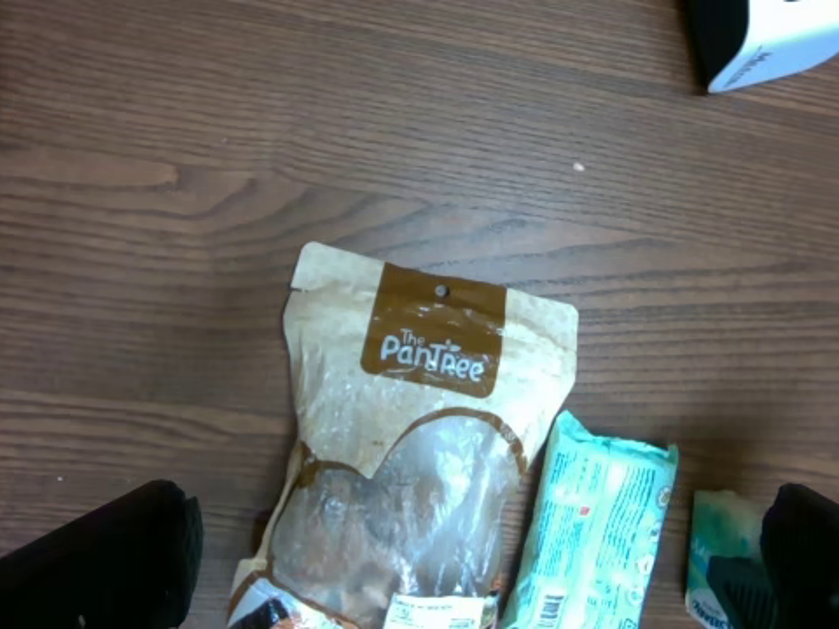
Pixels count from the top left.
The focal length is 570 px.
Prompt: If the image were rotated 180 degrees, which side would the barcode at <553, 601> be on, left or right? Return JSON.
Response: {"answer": "left"}

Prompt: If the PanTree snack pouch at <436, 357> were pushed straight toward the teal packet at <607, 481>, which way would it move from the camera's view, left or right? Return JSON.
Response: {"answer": "right"}

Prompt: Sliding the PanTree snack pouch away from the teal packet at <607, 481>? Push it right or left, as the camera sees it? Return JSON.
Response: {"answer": "left"}

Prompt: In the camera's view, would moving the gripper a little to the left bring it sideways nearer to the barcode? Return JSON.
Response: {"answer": "no"}

